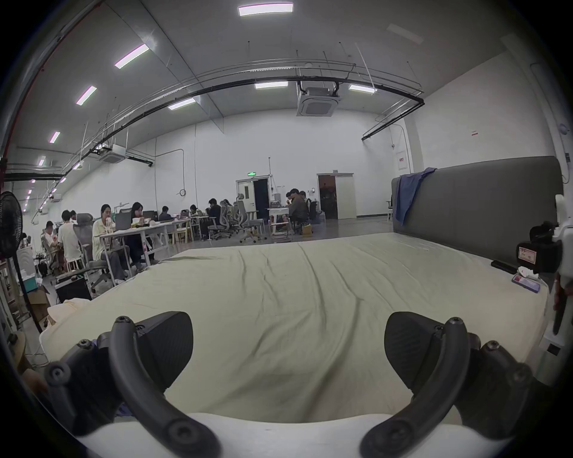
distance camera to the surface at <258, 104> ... 5.96 metres.
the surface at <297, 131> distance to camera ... 6.72 metres.
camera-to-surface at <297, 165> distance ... 6.96 metres.
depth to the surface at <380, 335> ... 0.31 metres.
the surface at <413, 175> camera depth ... 1.04 metres.
